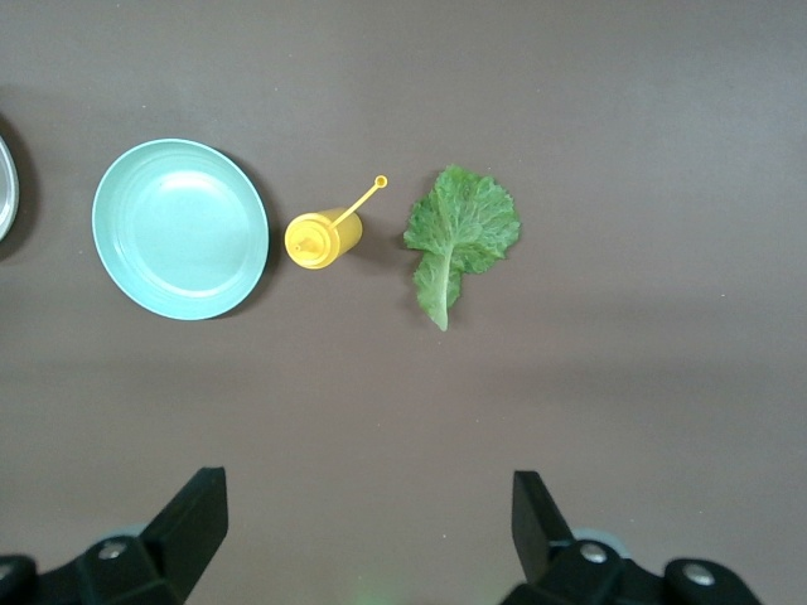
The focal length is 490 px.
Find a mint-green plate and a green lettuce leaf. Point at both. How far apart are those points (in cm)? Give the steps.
Mint-green plate: pixel (180, 227), depth ≈ 55.3 cm
Green lettuce leaf: pixel (463, 226), depth ≈ 52.4 cm
Gap across the image ≈ 31.8 cm
Depth gap = 55.3 - 52.4 = 2.9 cm
Total distance = sqrt(gap across the image^2 + depth gap^2) = sqrt(31.8^2 + 2.9^2) = 31.9 cm
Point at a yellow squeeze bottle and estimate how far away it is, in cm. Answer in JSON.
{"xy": [320, 236], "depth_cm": 39.9}
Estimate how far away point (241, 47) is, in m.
0.510
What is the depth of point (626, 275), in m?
0.546
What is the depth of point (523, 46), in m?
0.497
